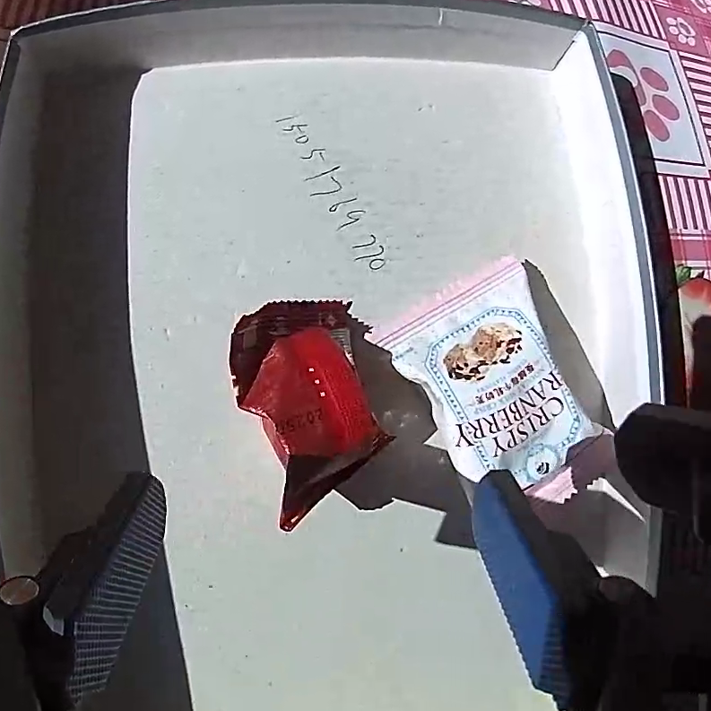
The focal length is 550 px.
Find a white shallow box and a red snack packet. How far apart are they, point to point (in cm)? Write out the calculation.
White shallow box: at (318, 688), depth ≈ 16.8 cm
Red snack packet: at (293, 376), depth ≈ 15.1 cm
Offset in the image plane ≈ 11.4 cm
Depth offset = 16.8 − 15.1 = 1.7 cm
Straight-line distance = √(offset in the image plane² + depth offset²) = √(11.4² + 1.7²) = 11.5 cm
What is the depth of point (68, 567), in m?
0.081
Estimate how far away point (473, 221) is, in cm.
18.4
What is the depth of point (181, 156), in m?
0.181
